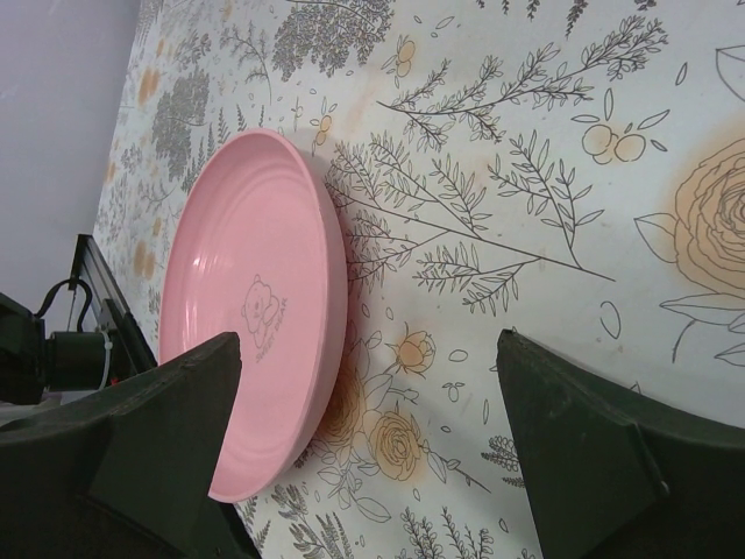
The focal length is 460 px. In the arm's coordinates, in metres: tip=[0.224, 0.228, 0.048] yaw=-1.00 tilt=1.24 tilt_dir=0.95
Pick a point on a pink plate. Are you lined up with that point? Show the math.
Pink plate: pixel (257, 268)
Going straight down, the gripper lands at: (440, 348)
Offset right in the image ≈ -0.132 m
Offset up in the image ≈ 0.052 m
Image right, in the arm's axes = (cos(yaw), sin(yaw)) = (cos(-1.00), sin(-1.00)) = (0.540, -0.841)
Image up, in the arm's axes = (-sin(yaw), cos(yaw)) = (0.841, 0.540)
Move = offset right × image right + offset up × image up = -0.132 × (0.540, -0.841) + 0.052 × (0.841, 0.540) = (-0.028, 0.139) m
Target = tip + move = (0.224, 0.228) + (-0.028, 0.139) = (0.196, 0.367) m
Distance to move = √((-0.028)² + 0.139²) = 0.142 m
Lined up (within 0.02 m)? 0.142 ≥ 0.02, so no
